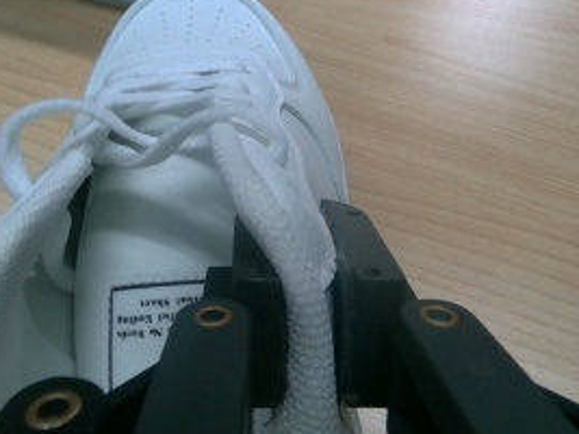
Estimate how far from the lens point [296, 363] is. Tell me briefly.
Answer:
0.080 m, roughly.
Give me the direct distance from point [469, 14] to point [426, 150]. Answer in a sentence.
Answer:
It's about 0.108 m.
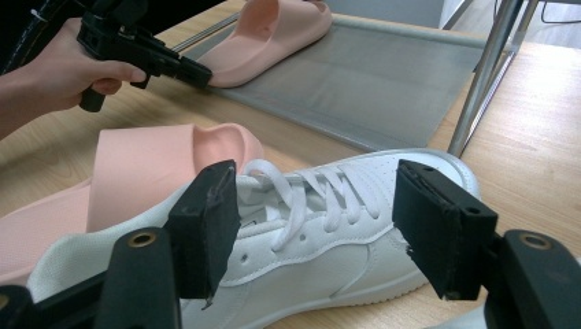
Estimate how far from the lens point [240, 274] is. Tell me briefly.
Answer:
0.131 m, roughly.
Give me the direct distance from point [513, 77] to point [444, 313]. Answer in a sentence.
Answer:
It's about 0.302 m.
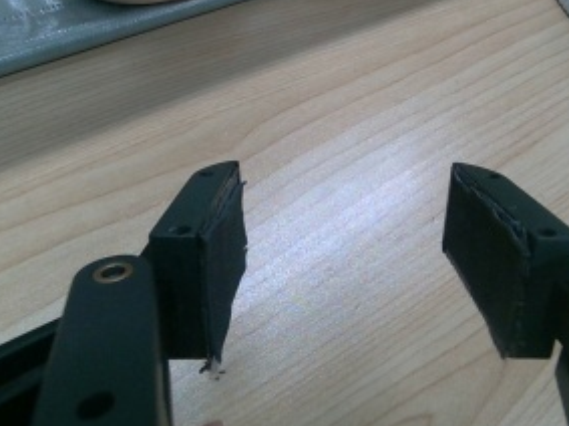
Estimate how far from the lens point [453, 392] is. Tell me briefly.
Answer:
0.144 m, roughly.
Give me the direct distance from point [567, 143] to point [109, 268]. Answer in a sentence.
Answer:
It's about 0.215 m.
